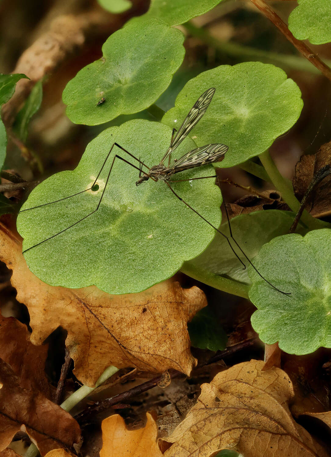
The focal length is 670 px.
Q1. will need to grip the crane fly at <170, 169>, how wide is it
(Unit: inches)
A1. I'd say 1.2 inches.

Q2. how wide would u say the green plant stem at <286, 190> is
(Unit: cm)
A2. Roughly 0.2 centimeters.

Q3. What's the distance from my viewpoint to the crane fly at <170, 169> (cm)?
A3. 10.5 centimeters.

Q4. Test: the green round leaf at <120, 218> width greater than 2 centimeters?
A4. Yes.

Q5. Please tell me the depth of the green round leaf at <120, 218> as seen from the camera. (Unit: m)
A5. That's 0.105 meters.

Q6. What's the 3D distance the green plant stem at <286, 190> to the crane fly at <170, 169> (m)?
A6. About 0.024 meters, straight-line.

